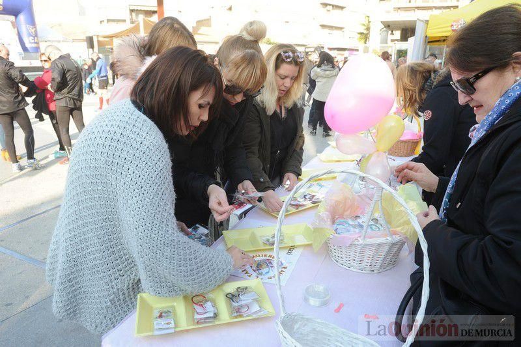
Out of the yellow tissue paper at (399, 211) and the dark sunglasses at (469, 82), which is closer in?
(1) the yellow tissue paper (2) the dark sunglasses
Answer: (2) the dark sunglasses
Tell me if the white wicker basket at (324, 329) is wider than 200 mm.
(1) No (2) Yes
Answer: (2) Yes
Would you say the small packet at (245, 303) is wider than 100 mm?
(1) Yes (2) No
Answer: (2) No
Say how far the dark sunglasses at (469, 82) is from the white wicker basket at (324, 329).
(1) 1000 mm (2) 641 mm
Answer: (2) 641 mm
Figure out the length of the yellow tray at (188, 308).
(1) 206 mm (2) 315 mm
Answer: (2) 315 mm
Guess how far the yellow tray at (188, 308) is from the lens.
(1) 1959 mm (2) 7574 mm (3) 996 mm (4) 3851 mm
Answer: (3) 996 mm
